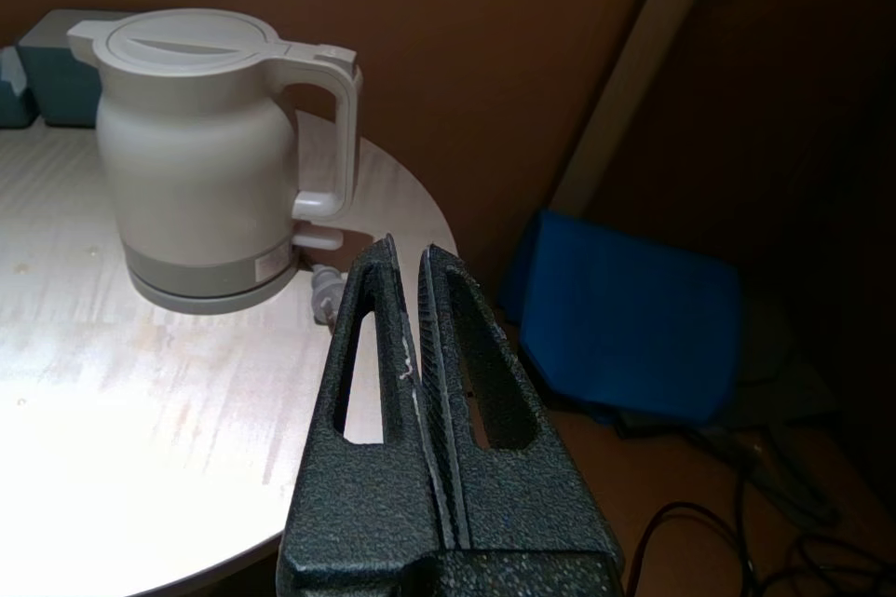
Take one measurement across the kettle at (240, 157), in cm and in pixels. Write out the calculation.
True span ~ 20.4 cm
Edge pixels: (202, 9), (276, 293)
Span in pixels = sqrt((276 - 202)**2 + (293 - 9)**2) = 293 px
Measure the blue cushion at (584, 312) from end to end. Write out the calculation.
True span ~ 31.4 cm
Edge pixels: (503, 289), (737, 355)
Span in pixels = sqrt((737 - 503)**2 + (355 - 289)**2) = 243 px
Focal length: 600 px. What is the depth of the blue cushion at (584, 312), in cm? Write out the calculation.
Depth = focal length * true span / span in pixels = 600 * 31.4 / 243 = 77.5 cm
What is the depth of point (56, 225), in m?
0.515
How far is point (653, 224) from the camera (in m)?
0.877
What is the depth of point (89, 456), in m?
0.365
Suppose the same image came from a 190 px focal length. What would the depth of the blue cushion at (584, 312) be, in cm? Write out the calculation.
Depth = focal length * true span / span in pixels = 190 * 31.4 / 243 = 24.6 cm
